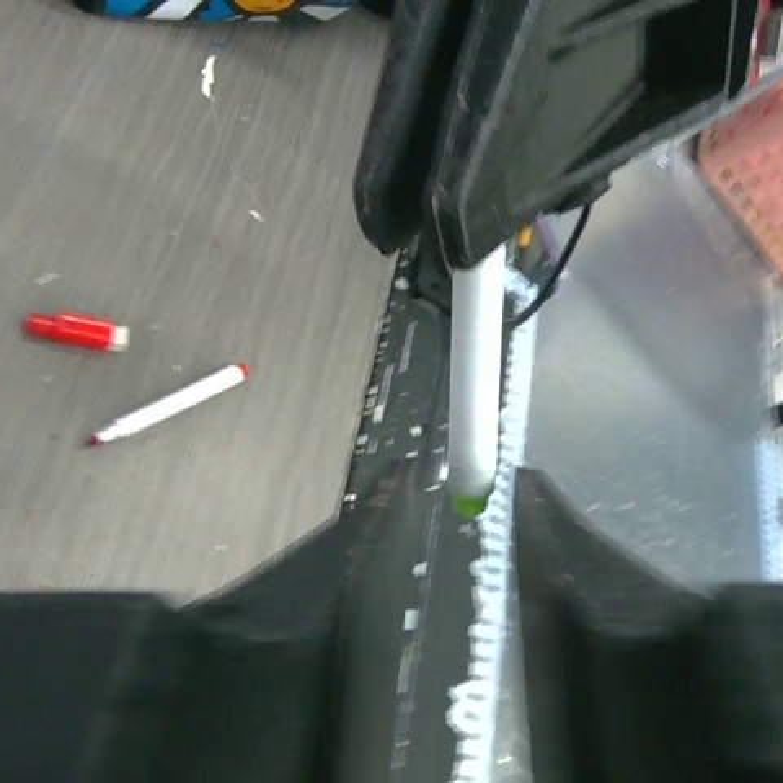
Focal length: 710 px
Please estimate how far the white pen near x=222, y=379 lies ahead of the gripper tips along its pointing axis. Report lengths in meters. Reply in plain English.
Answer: Roughly 0.157 meters ahead of the tips.
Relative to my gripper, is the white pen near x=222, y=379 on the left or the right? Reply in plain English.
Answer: I'm going with left.
